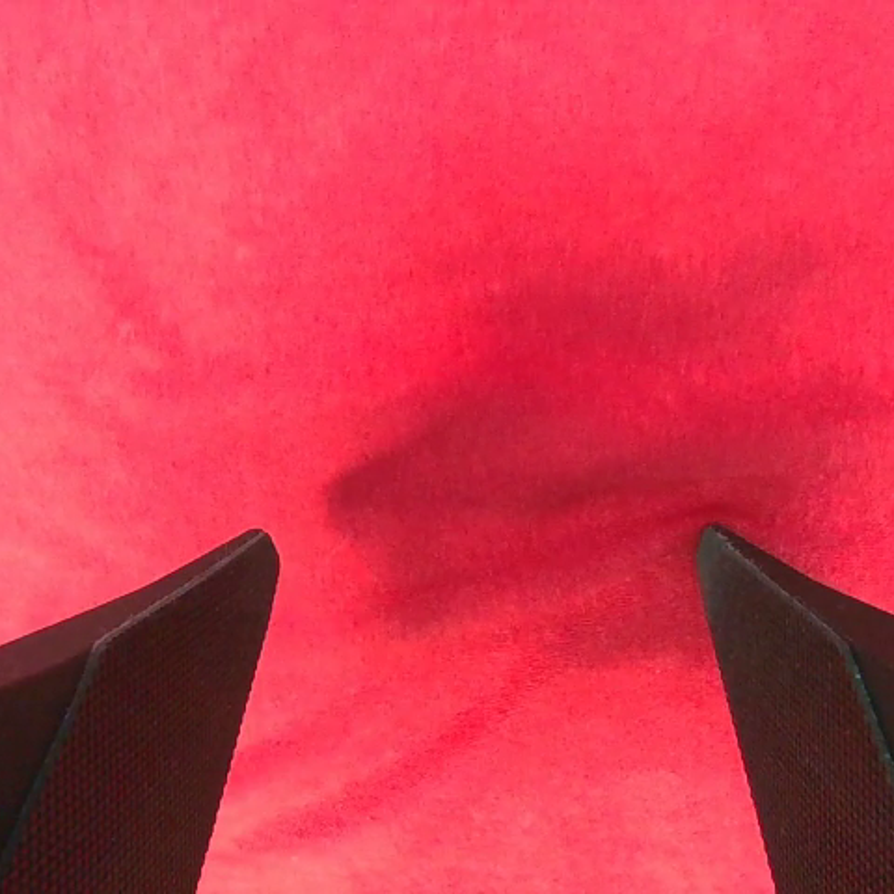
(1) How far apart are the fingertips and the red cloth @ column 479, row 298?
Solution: 2.0 inches.
